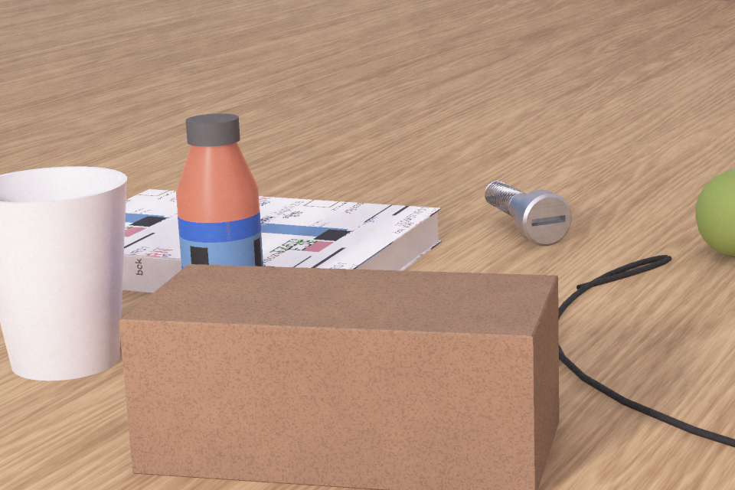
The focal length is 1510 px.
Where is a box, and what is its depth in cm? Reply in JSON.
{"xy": [344, 377], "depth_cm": 67.5}
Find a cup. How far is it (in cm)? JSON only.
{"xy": [62, 269], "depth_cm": 81.9}
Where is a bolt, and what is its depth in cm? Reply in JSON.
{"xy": [532, 212], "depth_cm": 105.0}
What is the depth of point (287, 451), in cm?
69.3
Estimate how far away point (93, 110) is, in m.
1.656
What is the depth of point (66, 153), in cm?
144.0
